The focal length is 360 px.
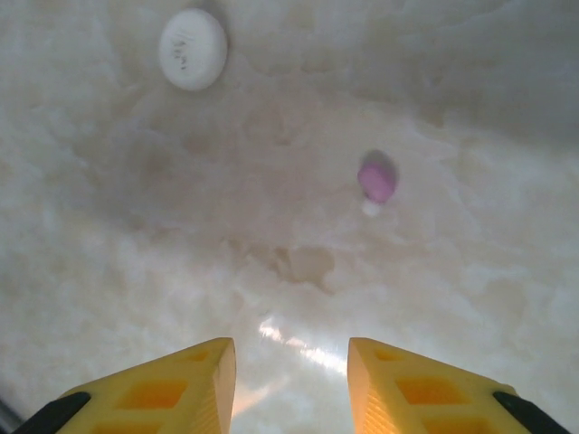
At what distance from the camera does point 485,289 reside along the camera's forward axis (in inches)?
6.91

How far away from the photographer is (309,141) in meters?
0.211

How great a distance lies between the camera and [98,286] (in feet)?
1.022

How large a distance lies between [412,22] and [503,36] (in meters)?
0.043

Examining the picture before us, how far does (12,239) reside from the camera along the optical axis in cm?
37.0

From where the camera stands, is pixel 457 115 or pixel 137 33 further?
pixel 137 33

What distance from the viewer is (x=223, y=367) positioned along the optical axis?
0.078m

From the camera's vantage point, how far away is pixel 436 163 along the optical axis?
181 mm

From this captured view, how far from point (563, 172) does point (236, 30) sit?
0.199 metres

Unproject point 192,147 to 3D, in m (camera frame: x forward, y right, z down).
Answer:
(0.251, -0.069, -0.052)

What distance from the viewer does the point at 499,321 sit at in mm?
173

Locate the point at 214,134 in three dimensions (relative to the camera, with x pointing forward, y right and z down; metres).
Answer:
(0.241, -0.051, -0.059)

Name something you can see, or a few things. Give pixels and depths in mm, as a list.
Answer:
- loose lilac plastic earbud (376, 179): 182 mm

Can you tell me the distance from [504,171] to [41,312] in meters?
0.417

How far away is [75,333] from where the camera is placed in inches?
13.11

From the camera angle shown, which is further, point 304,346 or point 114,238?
point 114,238

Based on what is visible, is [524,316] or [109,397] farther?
[524,316]

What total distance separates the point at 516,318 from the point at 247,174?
0.169 m
